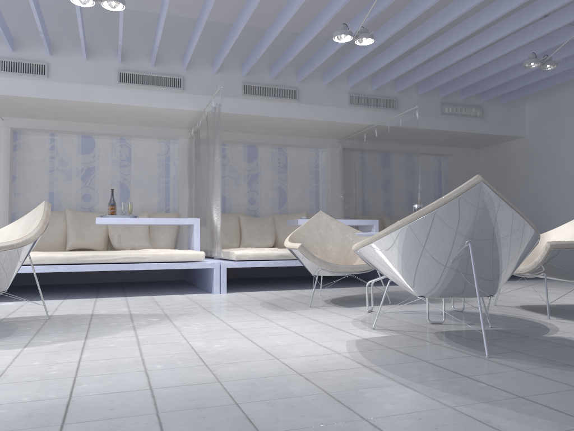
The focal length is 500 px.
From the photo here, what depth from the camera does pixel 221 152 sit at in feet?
15.9

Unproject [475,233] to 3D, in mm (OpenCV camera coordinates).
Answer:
(829, 80, 2185)

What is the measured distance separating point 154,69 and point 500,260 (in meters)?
4.51

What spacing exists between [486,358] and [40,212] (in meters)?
2.67

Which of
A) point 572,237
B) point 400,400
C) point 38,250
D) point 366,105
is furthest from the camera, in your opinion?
point 366,105

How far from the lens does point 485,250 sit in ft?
7.33

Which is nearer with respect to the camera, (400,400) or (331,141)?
(400,400)

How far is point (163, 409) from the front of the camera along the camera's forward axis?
1.43 meters

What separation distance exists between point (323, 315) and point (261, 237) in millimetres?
3493

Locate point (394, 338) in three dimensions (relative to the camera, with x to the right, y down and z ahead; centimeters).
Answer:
(53, 61, 245)

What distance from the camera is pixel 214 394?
5.14ft

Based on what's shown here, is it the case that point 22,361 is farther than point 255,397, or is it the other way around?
point 22,361

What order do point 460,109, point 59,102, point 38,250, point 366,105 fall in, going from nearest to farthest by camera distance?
1. point 59,102
2. point 38,250
3. point 366,105
4. point 460,109

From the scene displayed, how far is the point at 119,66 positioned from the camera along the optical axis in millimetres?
5451

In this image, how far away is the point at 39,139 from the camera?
624cm

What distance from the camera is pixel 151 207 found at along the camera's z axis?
665 centimetres

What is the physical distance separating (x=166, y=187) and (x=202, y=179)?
4.47ft

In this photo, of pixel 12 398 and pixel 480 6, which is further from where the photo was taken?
pixel 480 6

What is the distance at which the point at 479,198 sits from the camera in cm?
211

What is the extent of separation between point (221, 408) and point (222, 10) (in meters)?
5.04

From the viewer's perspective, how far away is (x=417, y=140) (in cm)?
551

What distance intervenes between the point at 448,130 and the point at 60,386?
6.25 m

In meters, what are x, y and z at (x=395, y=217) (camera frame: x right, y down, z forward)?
(1.29, 0.02, 5.93)
